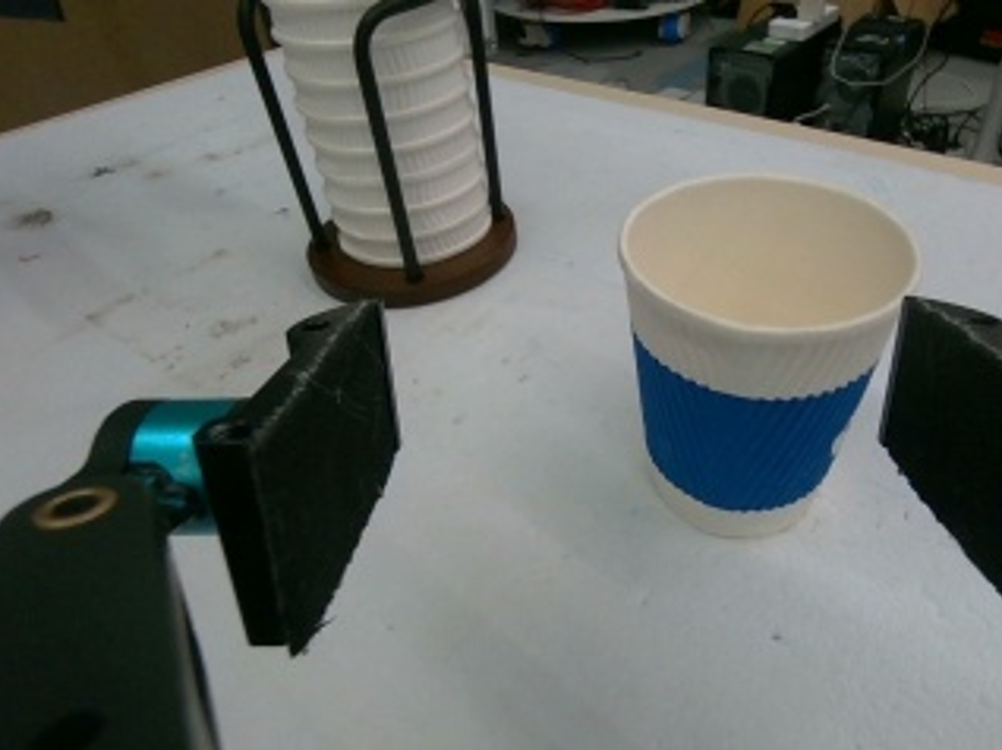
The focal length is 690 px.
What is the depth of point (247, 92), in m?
0.579
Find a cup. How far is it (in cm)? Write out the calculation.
Pixel: (770, 259)
Edge pixels: (770, 178), (770, 530)
Apparent span = 530 - 178 = 352 px
Real span ~ 10.7 cm
Distance = focal length * real span / apparent span = 690 * 10.7 / 352 = 21.0 cm
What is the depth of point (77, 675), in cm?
4.7
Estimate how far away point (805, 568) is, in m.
0.207
